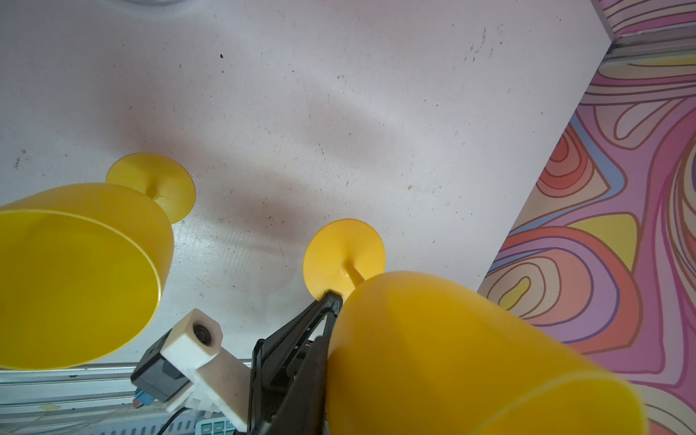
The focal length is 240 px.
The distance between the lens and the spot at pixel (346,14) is 27.3 cm.
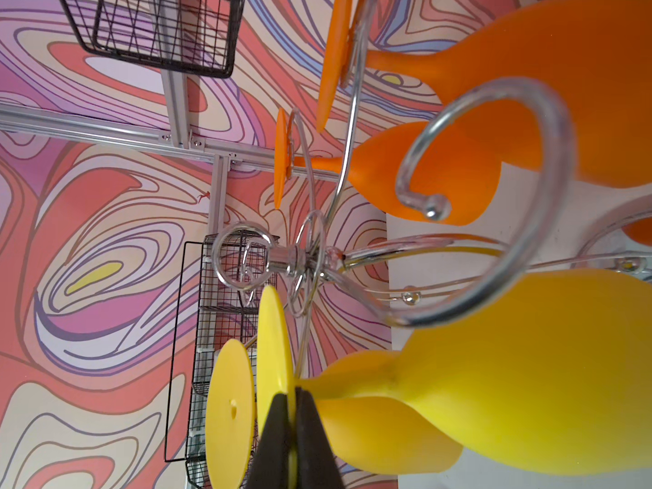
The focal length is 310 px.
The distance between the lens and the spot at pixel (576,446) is 12.2 cm.
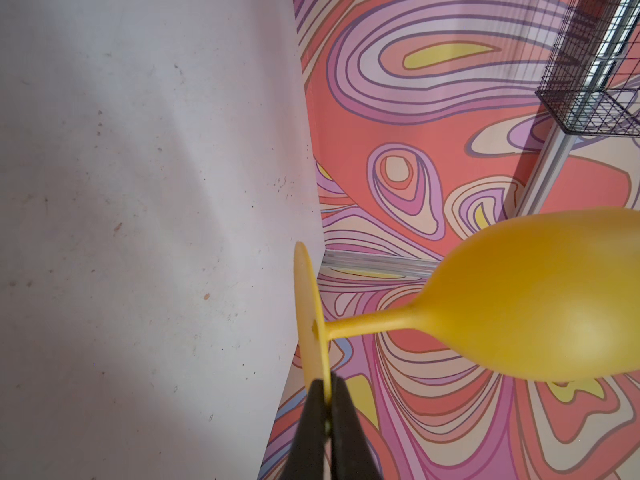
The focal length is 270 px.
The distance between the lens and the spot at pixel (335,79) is 50.5 cm.
